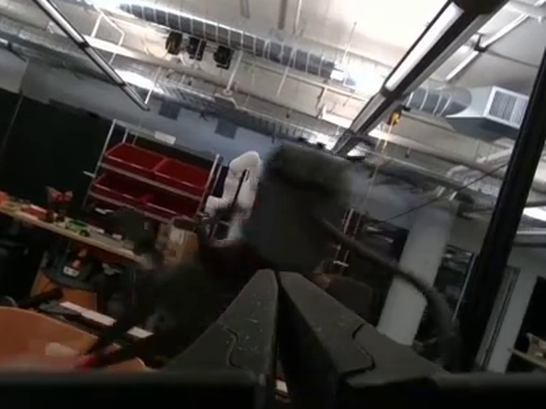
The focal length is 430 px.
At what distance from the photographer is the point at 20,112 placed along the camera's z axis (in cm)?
423.7

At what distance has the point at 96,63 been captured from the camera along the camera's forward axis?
4.653 meters

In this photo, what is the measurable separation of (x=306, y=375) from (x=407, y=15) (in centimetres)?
339.3

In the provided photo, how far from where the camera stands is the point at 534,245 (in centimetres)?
503.8

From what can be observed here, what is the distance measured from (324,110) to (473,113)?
5.232 feet

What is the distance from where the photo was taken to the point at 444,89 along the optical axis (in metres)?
3.511

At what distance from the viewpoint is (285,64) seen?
376.0cm

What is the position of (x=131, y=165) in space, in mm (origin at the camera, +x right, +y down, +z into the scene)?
(-1392, -381, 4106)

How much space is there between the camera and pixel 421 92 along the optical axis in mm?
3519

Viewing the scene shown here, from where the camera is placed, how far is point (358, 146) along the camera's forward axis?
499.6 cm

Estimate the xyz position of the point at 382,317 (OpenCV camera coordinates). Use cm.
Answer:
(123.2, 128.9, 487.0)

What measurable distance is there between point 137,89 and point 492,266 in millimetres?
4940

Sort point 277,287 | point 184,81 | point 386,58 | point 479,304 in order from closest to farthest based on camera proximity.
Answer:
point 277,287
point 479,304
point 386,58
point 184,81

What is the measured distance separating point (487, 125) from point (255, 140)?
98.20 inches

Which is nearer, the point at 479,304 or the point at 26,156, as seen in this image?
the point at 479,304

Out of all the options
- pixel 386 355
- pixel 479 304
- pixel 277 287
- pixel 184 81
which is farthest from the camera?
pixel 184 81

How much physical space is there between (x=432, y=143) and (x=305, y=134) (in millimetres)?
1366

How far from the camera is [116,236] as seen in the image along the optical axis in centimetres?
314.4

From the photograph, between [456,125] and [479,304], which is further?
[456,125]

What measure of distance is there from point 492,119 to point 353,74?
112.9 cm

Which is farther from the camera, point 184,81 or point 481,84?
point 184,81

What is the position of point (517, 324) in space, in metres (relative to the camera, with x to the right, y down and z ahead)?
(2.717, 1.342, 4.870)

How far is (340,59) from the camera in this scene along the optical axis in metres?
3.573
